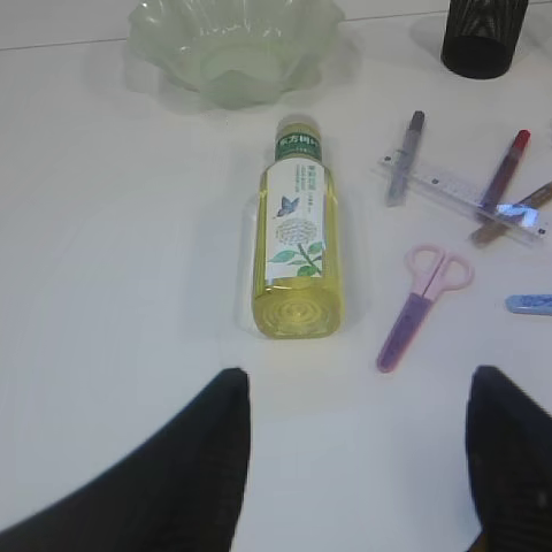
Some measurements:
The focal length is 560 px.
> how much to nudge the hand left or right for the yellow bottle seen at (x=297, y=282)
Report lengths in m.
left 0.037
> Which direction and how far sideways to align the fingertips with the pink scissors seen at (x=432, y=282) (m)?
right 0.062
> Range to the yellow bottle seen at (x=297, y=282) (m)?
0.365
> Advance the TCP 0.6 m along its approach direction: would it remain short of the pink scissors seen at (x=432, y=282)? Yes or no?
no
